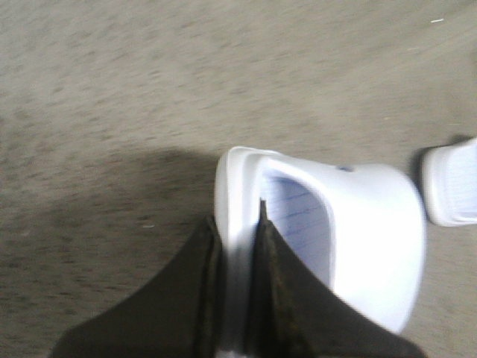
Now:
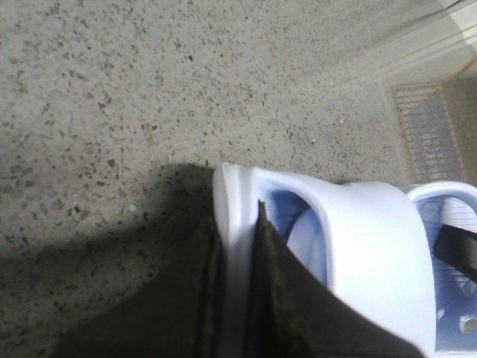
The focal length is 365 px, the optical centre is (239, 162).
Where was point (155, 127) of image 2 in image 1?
hidden
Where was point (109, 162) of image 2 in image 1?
hidden
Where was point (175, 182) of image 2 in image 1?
hidden
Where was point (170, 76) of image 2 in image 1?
hidden
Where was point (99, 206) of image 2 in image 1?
hidden
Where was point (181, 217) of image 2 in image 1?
hidden
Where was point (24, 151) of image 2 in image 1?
hidden
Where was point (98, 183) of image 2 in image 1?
hidden
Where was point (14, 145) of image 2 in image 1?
hidden
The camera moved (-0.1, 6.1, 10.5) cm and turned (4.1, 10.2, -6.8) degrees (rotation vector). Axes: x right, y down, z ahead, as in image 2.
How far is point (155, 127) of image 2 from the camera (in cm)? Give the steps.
Match in image 1: hidden, so can't triangulate
Estimated depth ≈ 15.4 cm
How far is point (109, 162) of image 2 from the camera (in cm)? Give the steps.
Match in image 1: hidden, so can't triangulate
Estimated depth ≈ 13.5 cm
